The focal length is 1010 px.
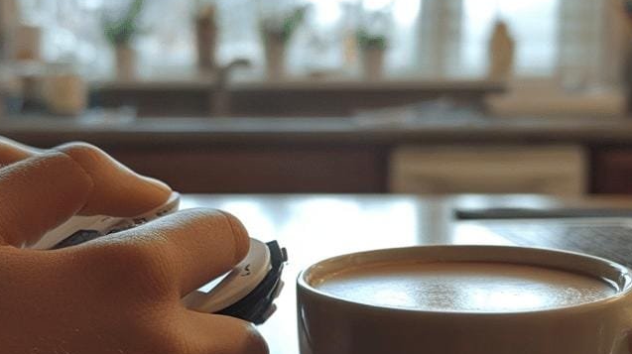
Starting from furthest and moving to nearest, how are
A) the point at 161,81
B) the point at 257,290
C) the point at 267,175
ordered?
the point at 161,81 > the point at 267,175 > the point at 257,290

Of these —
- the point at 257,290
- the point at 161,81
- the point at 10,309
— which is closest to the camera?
the point at 10,309

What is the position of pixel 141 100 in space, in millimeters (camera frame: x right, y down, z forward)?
(-492, -214, 2880)

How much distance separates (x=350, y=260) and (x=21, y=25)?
2.50m

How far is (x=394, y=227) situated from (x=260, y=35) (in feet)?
6.47

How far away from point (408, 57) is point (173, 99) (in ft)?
2.28

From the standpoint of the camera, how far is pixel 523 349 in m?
0.34

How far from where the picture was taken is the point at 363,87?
2884 mm

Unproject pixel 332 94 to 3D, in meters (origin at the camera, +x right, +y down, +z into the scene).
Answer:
(0.05, -0.23, 2.90)

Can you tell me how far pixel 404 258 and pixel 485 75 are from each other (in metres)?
2.53

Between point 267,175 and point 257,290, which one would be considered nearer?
point 257,290

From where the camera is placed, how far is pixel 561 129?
7.12 ft

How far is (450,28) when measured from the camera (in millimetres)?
2948

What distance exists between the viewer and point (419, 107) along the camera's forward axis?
2.68 meters

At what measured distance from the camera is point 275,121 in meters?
2.34

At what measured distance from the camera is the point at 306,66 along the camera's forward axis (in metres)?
2.94

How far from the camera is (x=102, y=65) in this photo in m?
2.95

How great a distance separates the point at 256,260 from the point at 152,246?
6 cm

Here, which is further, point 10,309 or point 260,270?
point 260,270

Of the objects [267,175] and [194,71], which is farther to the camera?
[194,71]

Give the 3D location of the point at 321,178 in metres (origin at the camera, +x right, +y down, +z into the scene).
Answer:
(0.01, 0.00, 2.15)

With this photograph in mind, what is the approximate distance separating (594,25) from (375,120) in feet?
3.02

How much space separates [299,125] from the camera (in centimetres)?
219
